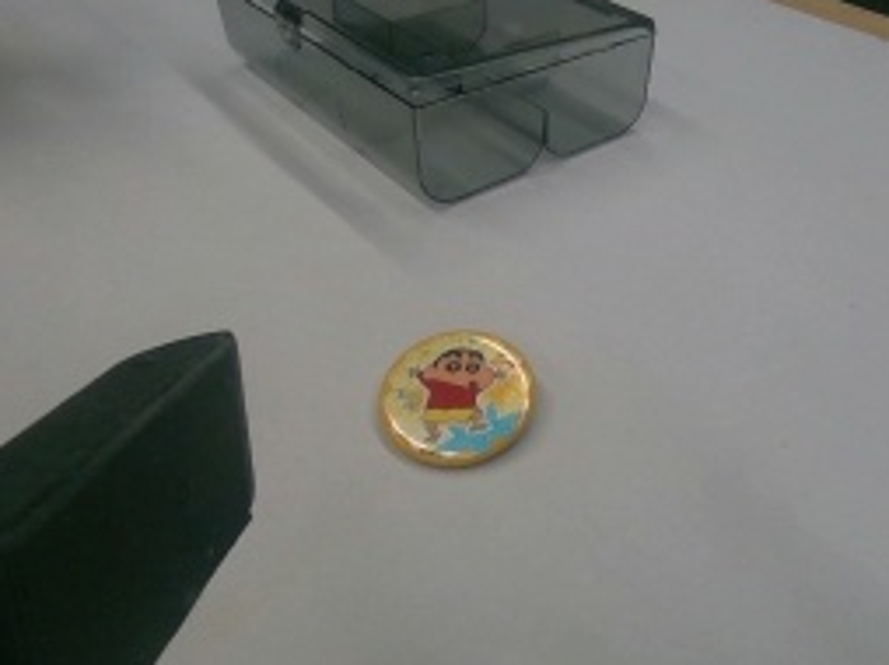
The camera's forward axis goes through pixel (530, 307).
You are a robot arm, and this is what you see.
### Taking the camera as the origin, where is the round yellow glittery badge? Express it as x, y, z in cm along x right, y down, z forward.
(-2.1, 2.2, 21.1)

